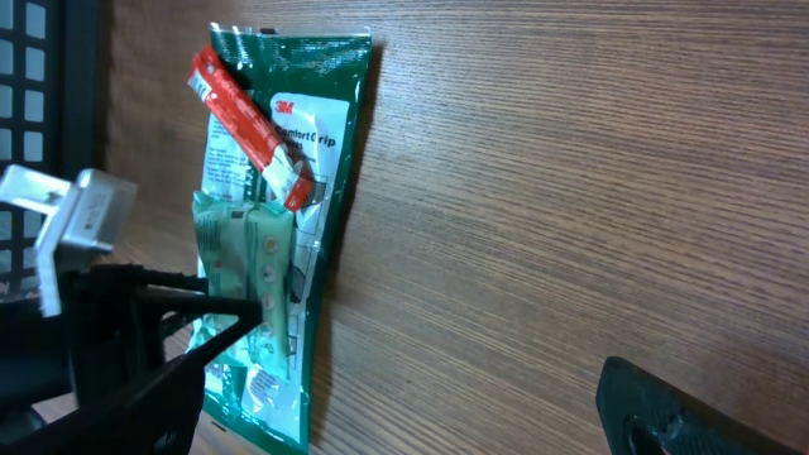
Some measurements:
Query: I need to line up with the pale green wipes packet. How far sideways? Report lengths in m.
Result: Maybe 0.103 meters to the left.
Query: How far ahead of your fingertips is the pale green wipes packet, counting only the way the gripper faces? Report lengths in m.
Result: 0.168 meters from the fingertips.
